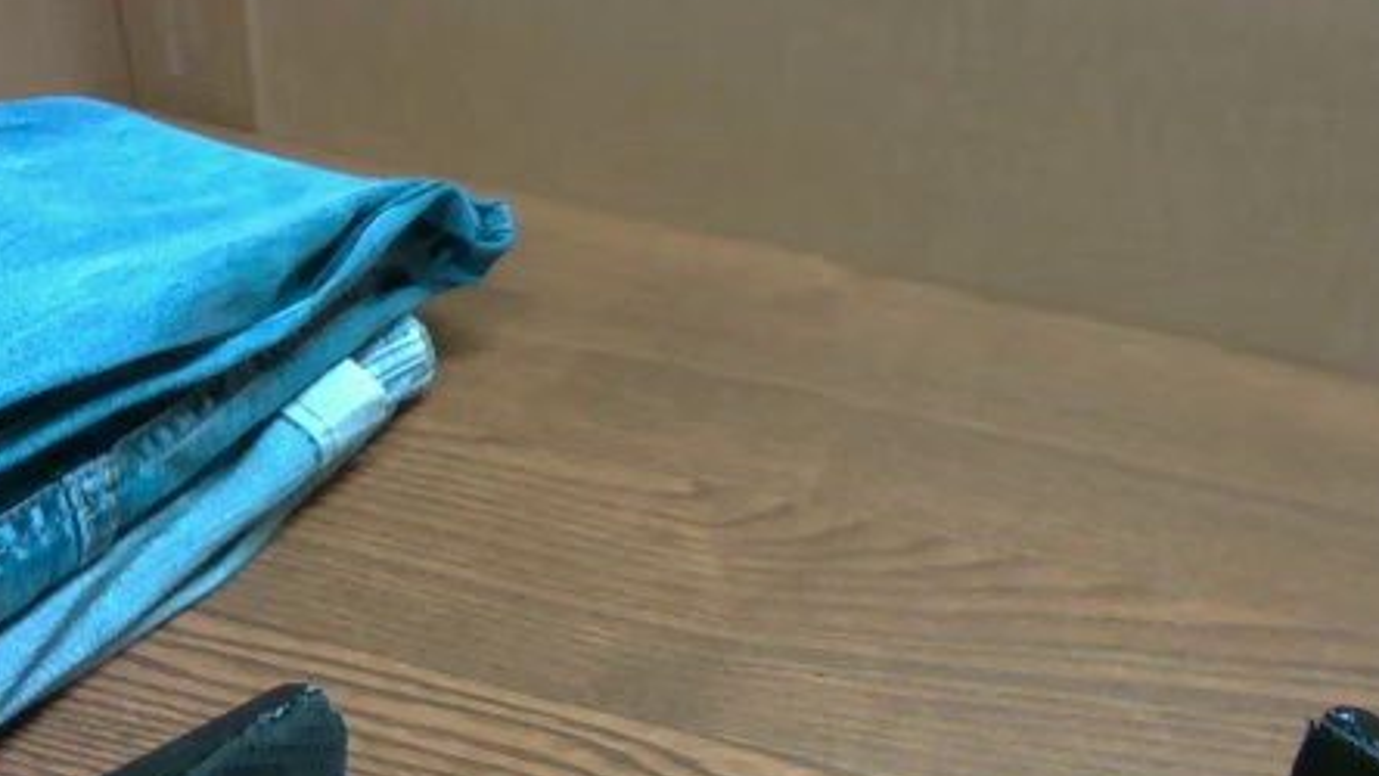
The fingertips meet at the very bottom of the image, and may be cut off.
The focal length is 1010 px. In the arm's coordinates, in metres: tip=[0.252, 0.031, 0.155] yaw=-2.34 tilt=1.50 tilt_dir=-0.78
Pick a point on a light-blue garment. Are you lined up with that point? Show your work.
Light-blue garment: at (82, 321)
Going straight down, the gripper lands: below the picture
Error right in the picture: about -0.194 m
Error up in the picture: about 0.181 m
Picture right, in the arm's axes = (cos(yaw), sin(yaw)) = (cos(-2.34), sin(-2.34)) = (-0.696, -0.718)
Picture up, in the arm's axes = (-sin(yaw), cos(yaw)) = (0.718, -0.696)
Move = error right * picture right + error up * picture up = -0.194 * (-0.696, -0.718) + 0.181 * (0.718, -0.696) = (0.265, 0.013) m
New position = tip + move = (0.252, 0.031) + (0.265, 0.013) = (0.517, 0.044) m
Length of the move = sqrt(0.265^2 + 0.013^2) = 0.265 m
Lined up (within 0.02 m)? 0.265 >= 0.02, so no
